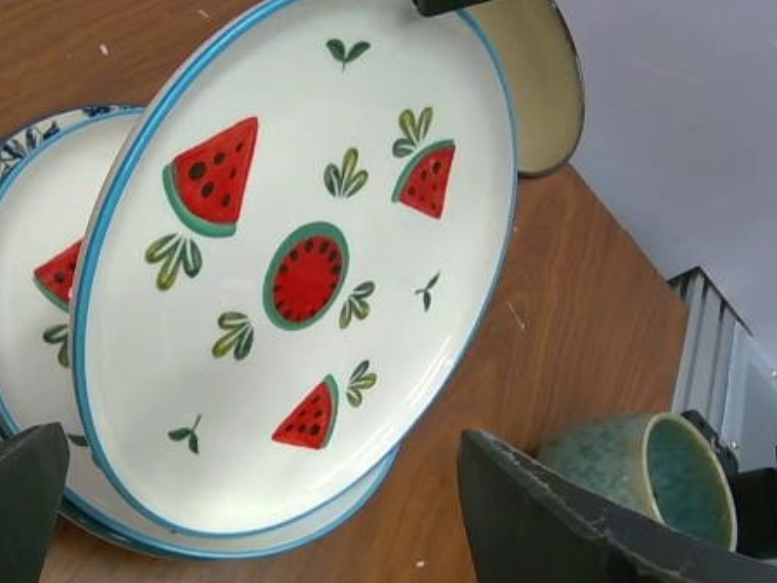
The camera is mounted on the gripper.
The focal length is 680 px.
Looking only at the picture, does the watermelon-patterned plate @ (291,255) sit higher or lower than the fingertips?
higher

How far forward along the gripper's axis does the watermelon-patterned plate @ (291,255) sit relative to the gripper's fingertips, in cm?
9.8

